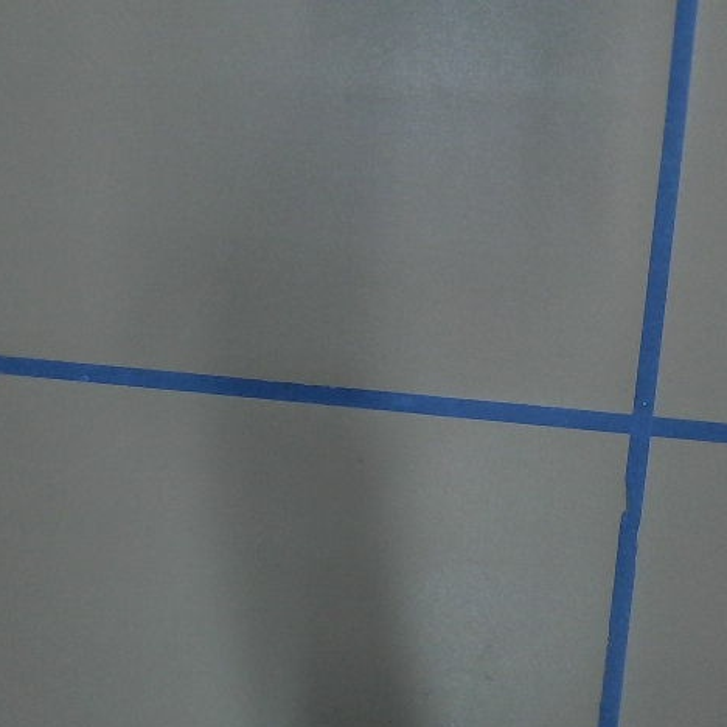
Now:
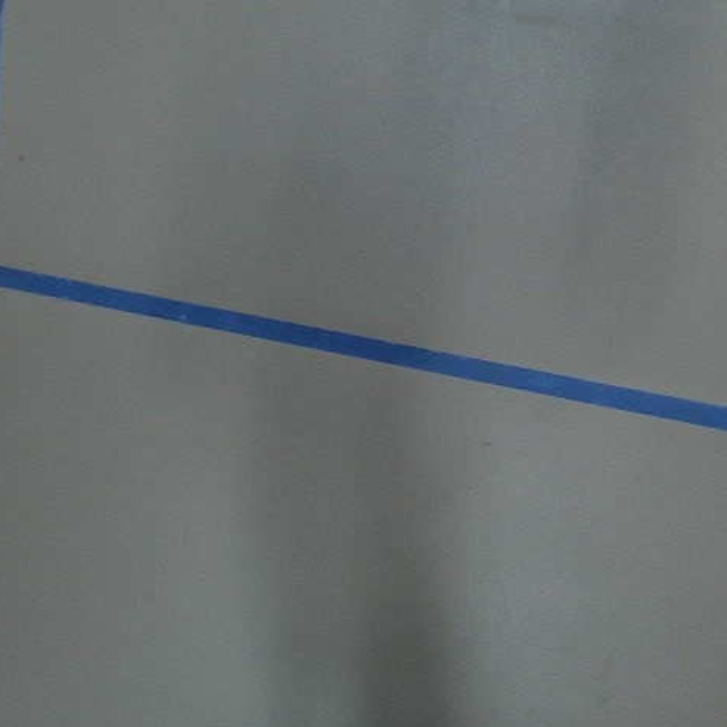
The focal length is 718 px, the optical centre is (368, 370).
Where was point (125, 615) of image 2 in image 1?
[58, 651]
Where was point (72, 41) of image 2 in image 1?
out of view
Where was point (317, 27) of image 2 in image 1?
[179, 118]
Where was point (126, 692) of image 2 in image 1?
[66, 721]
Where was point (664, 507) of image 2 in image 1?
[518, 500]
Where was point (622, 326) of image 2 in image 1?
[464, 348]
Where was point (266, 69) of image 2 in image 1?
[139, 157]
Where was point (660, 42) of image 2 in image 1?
[467, 107]
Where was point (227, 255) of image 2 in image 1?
[120, 319]
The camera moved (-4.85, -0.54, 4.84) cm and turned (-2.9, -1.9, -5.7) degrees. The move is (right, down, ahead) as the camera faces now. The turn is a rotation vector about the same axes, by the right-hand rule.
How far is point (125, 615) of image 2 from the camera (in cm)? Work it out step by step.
Same point in image 1: (58, 651)
Lens distortion: small
Without the rotation = (58, 651) rotated by (2.9, 1.9, 5.7) degrees = (67, 577)
Disparity in x = 67 - 125 = -58 px
Pixels from centre = 67 - 368 = -301 px
Depth = (focal length * move right - pixels from centre * move ahead) / disparity = (718 * (-4.85) - (-301) * 4.84) / (-58) = (-3482.3 - (-1456.84)) / (-58) = -2025.46 / (-58) = 34.9 cm
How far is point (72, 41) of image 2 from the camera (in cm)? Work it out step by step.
Same point in image 1: out of view, so can't triangulate
Estimated depth ≈ 33.2 cm
